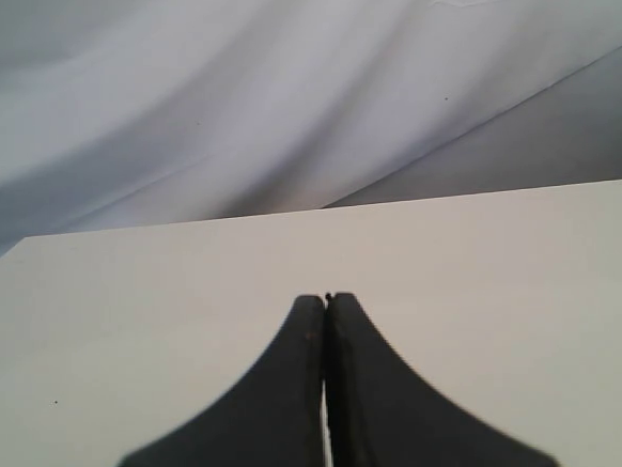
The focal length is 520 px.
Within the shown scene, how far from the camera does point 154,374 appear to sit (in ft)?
1.467

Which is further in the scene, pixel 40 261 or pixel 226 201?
pixel 226 201

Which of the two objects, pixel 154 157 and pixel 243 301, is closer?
pixel 243 301

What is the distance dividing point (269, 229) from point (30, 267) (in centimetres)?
30.0

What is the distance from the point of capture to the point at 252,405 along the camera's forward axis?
0.072 m

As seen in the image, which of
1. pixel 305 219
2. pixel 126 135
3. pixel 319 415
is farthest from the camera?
pixel 126 135

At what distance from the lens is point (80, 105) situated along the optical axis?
936 millimetres

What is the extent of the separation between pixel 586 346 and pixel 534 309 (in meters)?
0.056

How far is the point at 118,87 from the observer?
3.020 ft

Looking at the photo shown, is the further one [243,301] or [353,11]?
[353,11]

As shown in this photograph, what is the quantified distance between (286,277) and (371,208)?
0.607ft

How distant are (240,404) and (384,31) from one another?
880 millimetres

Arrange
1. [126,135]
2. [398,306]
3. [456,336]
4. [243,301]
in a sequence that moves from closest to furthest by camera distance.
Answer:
[456,336] → [398,306] → [243,301] → [126,135]

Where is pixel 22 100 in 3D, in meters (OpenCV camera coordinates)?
(-0.511, -0.236, 0.945)

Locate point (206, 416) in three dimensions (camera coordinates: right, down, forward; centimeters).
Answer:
(-1.3, 2.4, 7.0)

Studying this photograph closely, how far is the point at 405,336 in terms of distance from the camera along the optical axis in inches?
17.51

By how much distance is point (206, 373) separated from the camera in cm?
43.7

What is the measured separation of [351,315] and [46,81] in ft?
3.267

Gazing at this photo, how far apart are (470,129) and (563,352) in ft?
1.999

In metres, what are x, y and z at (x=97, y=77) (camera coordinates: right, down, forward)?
(-0.371, -0.272, 0.921)

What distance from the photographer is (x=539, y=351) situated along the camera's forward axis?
40.5cm

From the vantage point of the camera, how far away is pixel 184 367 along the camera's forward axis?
0.450 meters

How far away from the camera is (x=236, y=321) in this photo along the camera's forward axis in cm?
50.0
